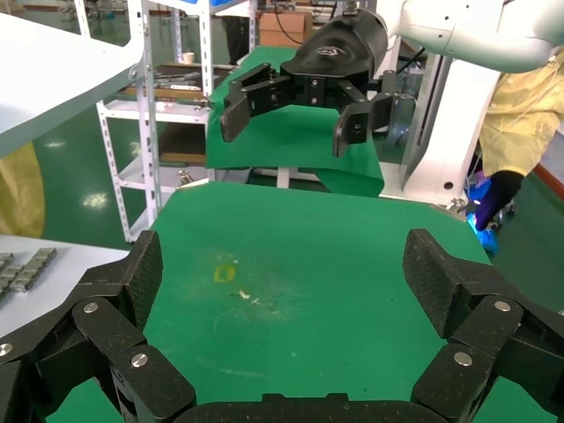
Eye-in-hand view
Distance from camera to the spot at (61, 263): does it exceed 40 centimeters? yes
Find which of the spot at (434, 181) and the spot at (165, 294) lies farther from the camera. the spot at (434, 181)
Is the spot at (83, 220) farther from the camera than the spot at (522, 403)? yes
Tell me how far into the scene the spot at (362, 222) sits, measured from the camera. roughly 74.6 centimeters
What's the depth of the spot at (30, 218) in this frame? roughly 82.4 centimeters
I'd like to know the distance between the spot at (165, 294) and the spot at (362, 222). roughly 39.4 centimeters
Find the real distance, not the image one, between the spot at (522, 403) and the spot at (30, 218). roughly 94.4 centimeters
